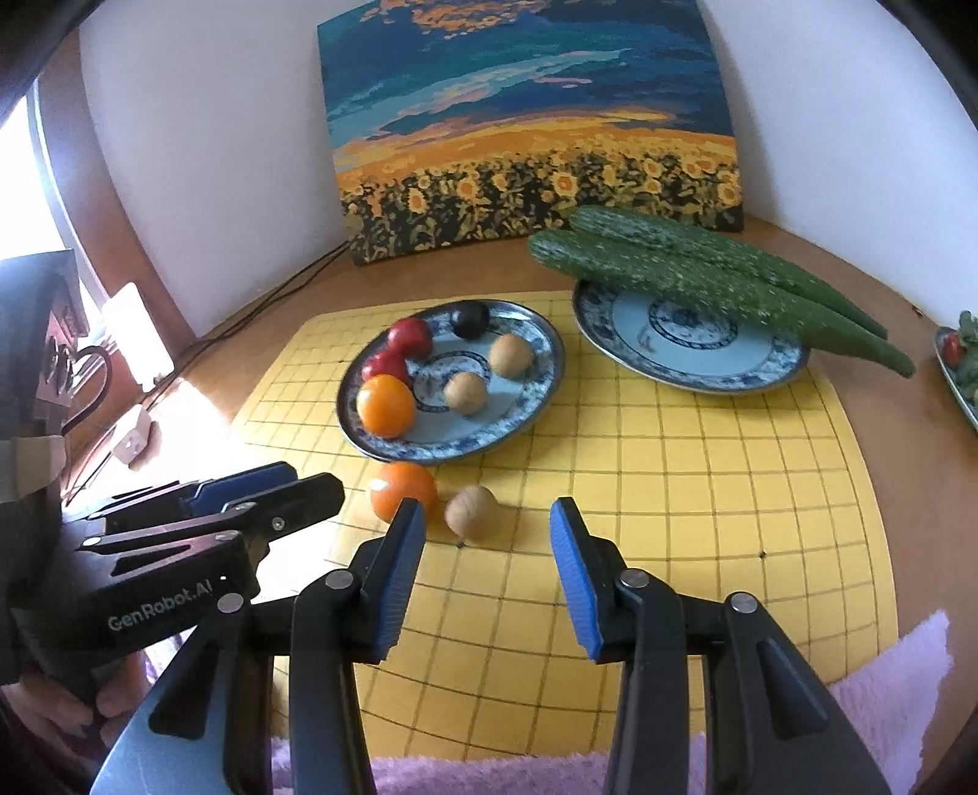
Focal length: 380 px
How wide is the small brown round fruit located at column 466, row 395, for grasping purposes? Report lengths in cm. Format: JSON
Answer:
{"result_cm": 2.3}
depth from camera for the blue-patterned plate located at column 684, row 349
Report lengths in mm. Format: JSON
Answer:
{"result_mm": 215}
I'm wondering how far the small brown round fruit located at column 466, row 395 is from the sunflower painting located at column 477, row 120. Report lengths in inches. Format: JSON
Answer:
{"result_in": 13.5}
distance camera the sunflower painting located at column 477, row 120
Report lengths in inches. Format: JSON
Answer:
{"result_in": 13.0}
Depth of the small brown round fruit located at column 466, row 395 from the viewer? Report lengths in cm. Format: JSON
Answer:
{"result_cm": 20.2}
